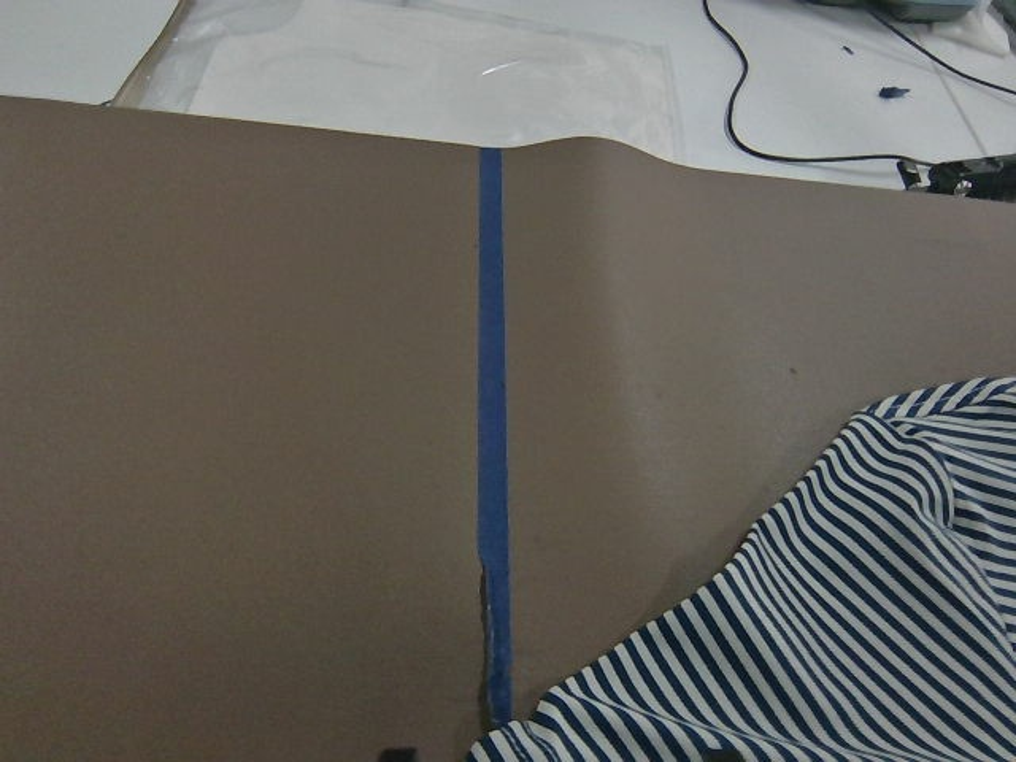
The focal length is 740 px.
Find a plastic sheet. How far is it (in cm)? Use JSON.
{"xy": [429, 70], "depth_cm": 48.3}
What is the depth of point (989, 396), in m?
0.235
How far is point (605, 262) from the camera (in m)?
0.261
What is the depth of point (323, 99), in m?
0.463
